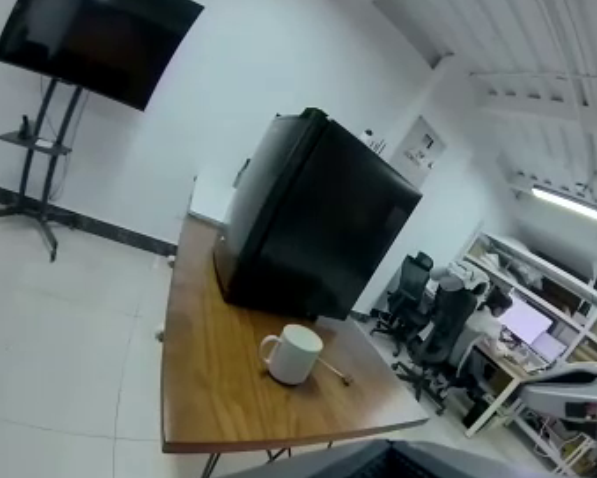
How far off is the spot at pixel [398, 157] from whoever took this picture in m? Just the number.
2.42
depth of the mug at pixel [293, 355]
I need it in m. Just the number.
0.45
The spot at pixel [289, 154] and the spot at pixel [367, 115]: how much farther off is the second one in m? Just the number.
1.72
